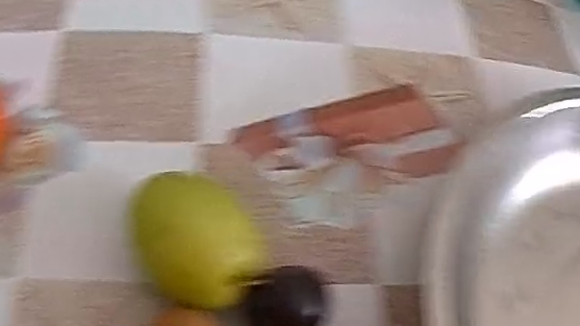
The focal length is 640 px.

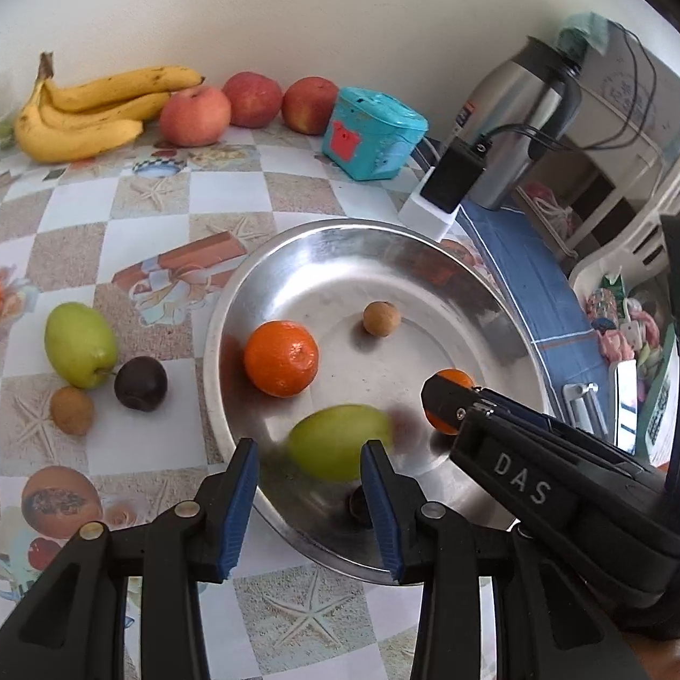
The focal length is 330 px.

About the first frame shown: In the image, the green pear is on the left.
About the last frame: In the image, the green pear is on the left.
